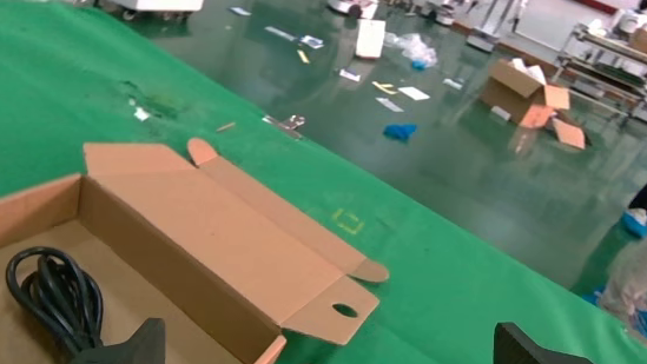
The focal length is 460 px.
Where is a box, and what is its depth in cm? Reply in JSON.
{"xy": [530, 101], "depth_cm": 386.1}
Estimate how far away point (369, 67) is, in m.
4.050
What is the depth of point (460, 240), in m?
0.657
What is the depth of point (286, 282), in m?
0.429
